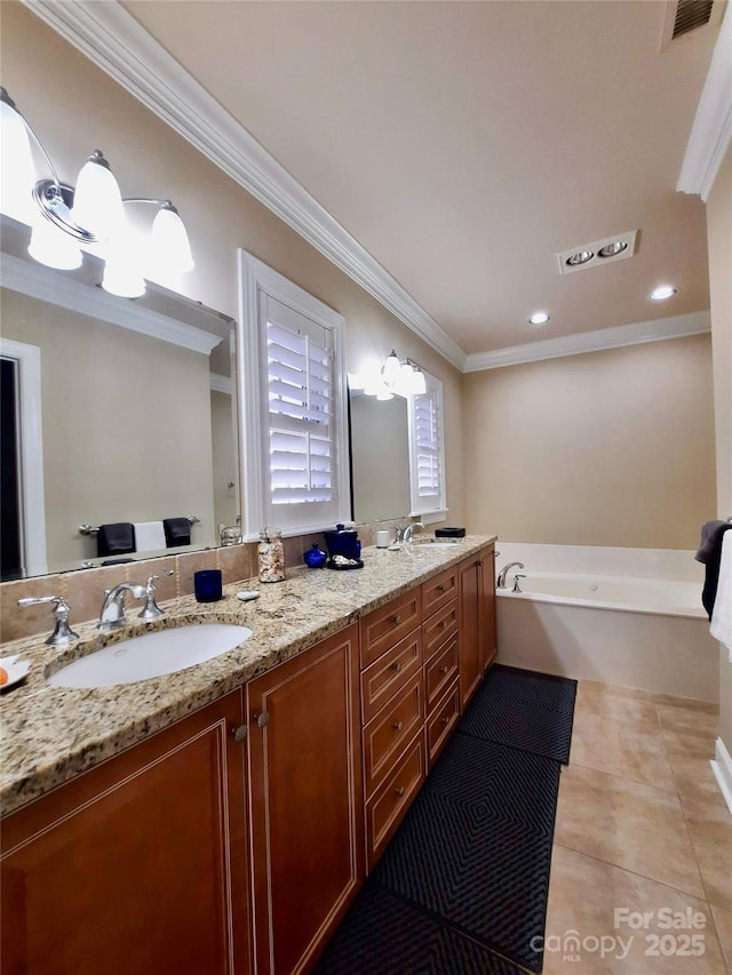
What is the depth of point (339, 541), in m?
1.829
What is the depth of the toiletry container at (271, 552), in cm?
149.1
